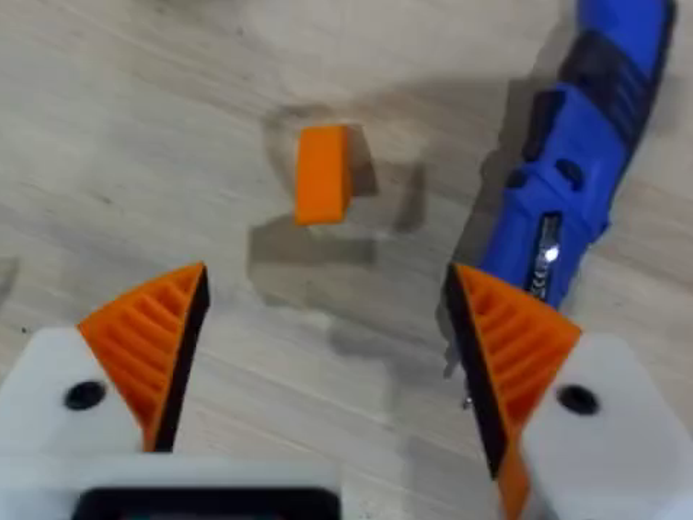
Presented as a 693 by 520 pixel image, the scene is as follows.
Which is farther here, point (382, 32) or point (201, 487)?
point (382, 32)

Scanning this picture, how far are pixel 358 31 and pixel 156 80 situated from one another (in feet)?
0.378

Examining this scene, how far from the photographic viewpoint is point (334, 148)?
0.240 m

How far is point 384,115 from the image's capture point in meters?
0.291

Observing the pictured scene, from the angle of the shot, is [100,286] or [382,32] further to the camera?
[100,286]

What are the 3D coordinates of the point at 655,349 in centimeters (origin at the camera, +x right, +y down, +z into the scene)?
(17.9, 5.2, 31.9)

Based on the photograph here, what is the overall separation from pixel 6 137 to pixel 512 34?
29.1 cm

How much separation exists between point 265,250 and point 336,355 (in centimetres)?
7.8

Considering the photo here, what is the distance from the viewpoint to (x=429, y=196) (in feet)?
0.989

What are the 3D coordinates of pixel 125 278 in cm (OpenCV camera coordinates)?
(-13.7, 1.1, 32.2)

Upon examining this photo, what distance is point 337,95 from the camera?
290 mm

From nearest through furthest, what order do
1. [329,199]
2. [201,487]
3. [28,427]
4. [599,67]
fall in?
1. [201,487]
2. [28,427]
3. [329,199]
4. [599,67]

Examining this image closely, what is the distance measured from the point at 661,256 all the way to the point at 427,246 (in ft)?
0.421

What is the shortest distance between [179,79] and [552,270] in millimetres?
222

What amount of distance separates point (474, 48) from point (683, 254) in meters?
0.162

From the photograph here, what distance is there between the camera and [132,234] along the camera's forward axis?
314 millimetres

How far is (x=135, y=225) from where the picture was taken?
31.3cm

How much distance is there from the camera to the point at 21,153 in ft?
0.998

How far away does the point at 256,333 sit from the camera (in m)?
0.328

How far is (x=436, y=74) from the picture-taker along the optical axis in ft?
0.936

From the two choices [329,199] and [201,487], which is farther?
[329,199]

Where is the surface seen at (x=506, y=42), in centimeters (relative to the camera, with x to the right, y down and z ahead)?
(8.3, -11.4, 28.0)

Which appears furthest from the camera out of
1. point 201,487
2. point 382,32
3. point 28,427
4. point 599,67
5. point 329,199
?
point 382,32
